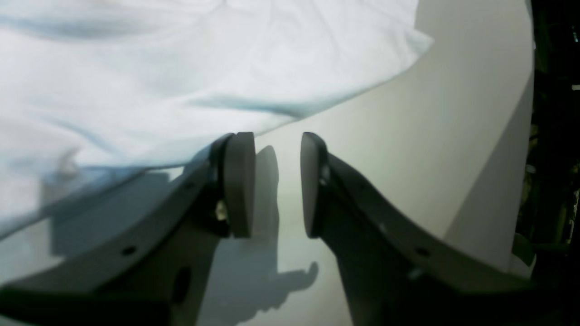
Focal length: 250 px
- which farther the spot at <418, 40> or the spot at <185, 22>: spot at <418, 40>
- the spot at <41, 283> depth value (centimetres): 4
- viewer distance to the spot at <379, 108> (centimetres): 18
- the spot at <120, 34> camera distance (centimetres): 10
